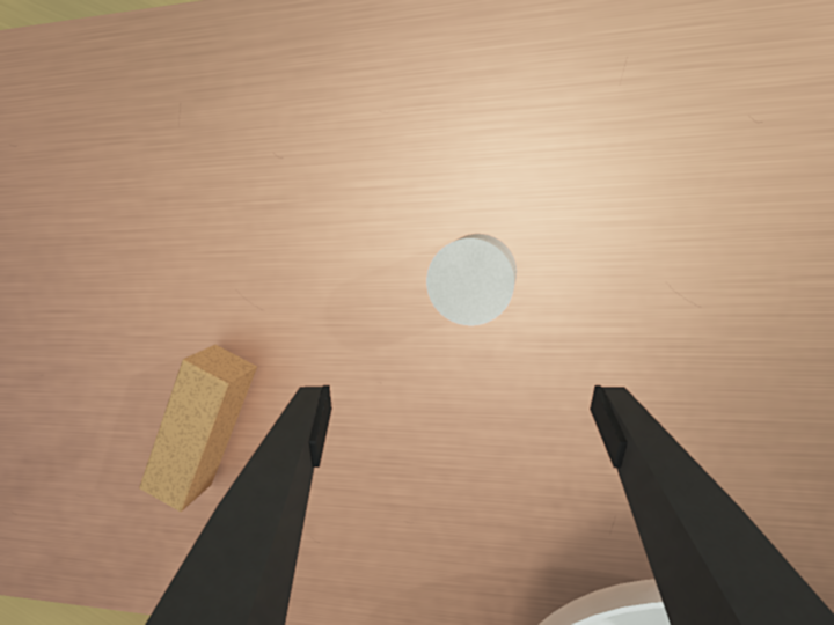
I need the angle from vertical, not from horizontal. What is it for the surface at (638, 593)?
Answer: Approximately 10 degrees.
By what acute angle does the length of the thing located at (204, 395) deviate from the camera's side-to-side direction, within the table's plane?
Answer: Approximately 65 degrees.
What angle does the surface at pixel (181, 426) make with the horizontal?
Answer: Approximately 0 degrees.
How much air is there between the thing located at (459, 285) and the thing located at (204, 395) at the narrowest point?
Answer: Approximately 0.083 m.
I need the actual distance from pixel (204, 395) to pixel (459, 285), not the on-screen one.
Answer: Approximately 0.104 m.
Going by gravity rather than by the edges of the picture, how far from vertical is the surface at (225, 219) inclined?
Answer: Approximately 90 degrees.
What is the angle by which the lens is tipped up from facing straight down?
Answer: Approximately 17 degrees.
